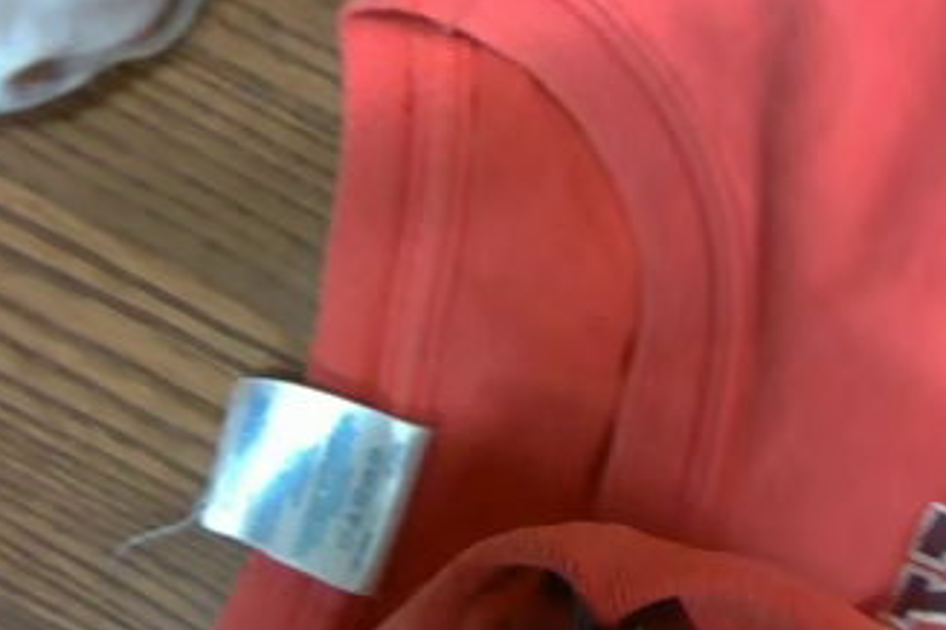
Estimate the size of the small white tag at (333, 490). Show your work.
Physical size ≈ 3.6 cm
Opposite edges: (218, 452), (400, 513)
Size in the image = √((400 − 218)² + (513 − 452)²) = 192 px
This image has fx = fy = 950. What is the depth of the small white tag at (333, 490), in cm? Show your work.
Depth = focal length × physical size / size in the image = 950 × 3.6 / 192 = 17.8 cm
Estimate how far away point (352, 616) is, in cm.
17.3
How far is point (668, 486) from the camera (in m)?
0.17
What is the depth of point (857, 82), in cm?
17.3
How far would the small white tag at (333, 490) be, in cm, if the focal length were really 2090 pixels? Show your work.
Depth = focal length × physical size / size in the image = 2090 × 3.6 / 192 = 39.2 cm
